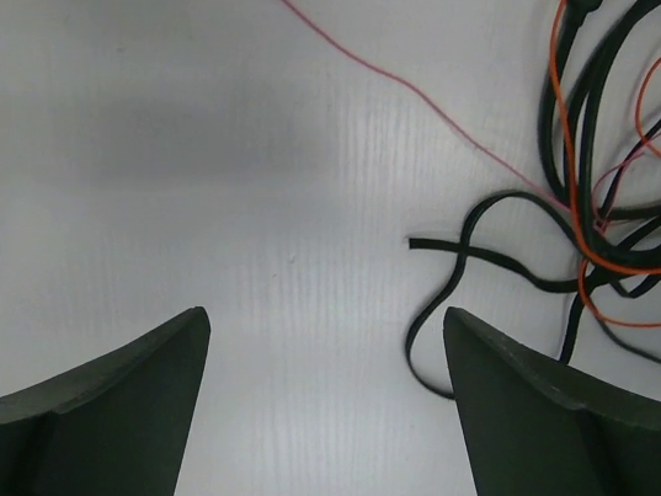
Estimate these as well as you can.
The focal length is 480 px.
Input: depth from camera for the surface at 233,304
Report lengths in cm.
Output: about 24.5 centimetres
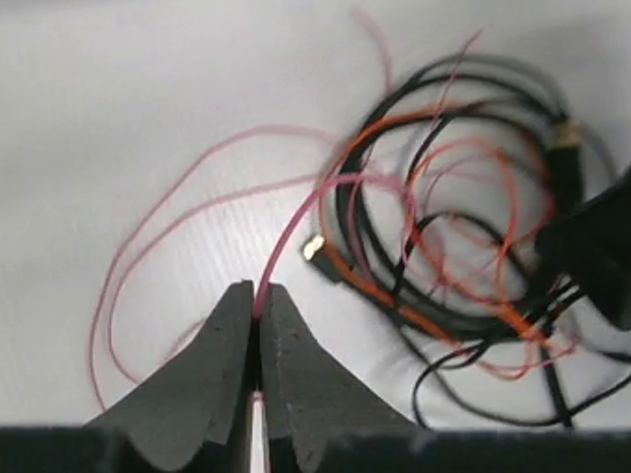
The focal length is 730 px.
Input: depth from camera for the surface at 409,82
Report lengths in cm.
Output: about 38.3 centimetres
